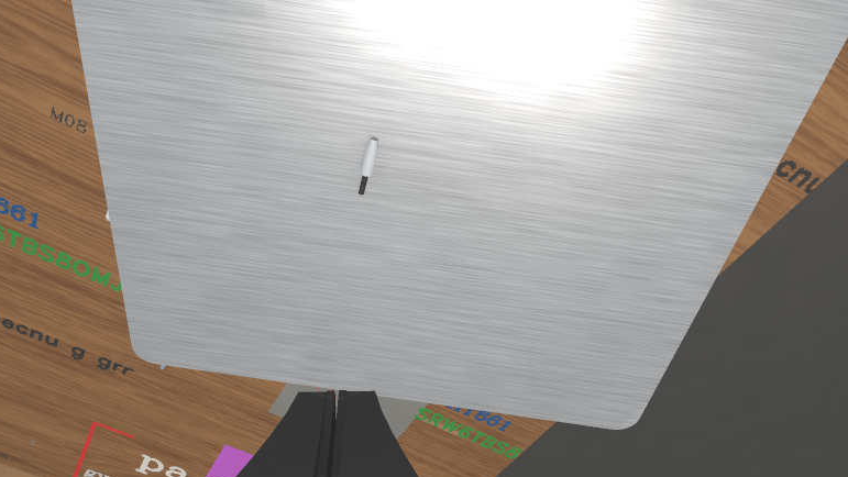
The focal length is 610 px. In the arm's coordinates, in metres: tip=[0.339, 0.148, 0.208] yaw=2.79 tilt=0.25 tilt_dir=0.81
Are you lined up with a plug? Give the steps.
Plug: pixel (369, 163)
Where the gripper would land: (395, 101)
Gap right in the image ≈ -0.014 m
Gap up in the image ≈ -0.035 m
Image right, in the arm's axes = (cos(yaw), sin(yaw)) = (cos(2.79), sin(2.79)) = (-0.939, 0.344)
Image up, in the arm's axes = (-sin(yaw), cos(yaw)) = (-0.344, -0.939)
Move = gap right × image right + gap up × image up = -0.014 × (-0.939, 0.344) + (-0.035) × (-0.344, -0.939) = (0.025, 0.028) m
Target = tip + move = (0.339, 0.148) + (0.025, 0.028) = (0.364, 0.176) m
Length of the move = √(0.025² + 0.028²) = 0.038 m
Lined up (within 0.02 m)? 0.038 ≥ 0.02, so no
